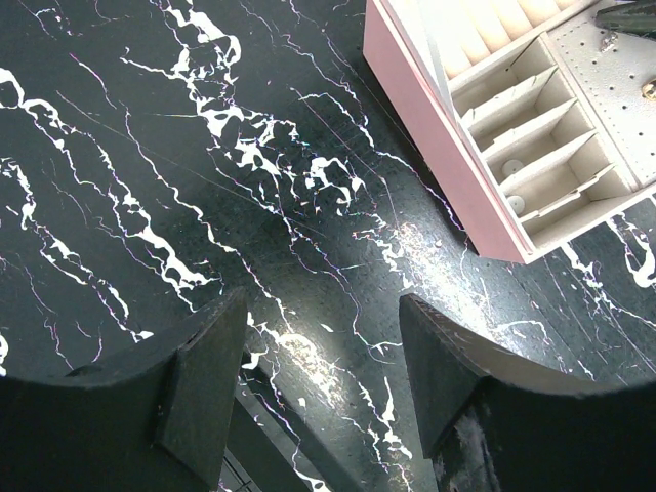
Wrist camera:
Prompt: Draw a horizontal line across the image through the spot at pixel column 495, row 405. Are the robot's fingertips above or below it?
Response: The robot's fingertips appear above the spot at pixel column 495, row 405 in the image.

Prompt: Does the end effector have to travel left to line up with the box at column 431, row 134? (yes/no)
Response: No.

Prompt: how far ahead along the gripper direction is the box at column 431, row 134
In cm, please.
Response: The box at column 431, row 134 is 13.0 cm ahead.

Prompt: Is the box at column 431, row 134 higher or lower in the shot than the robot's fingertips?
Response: In the shot, the box at column 431, row 134 appears higher than the robot's fingertips.

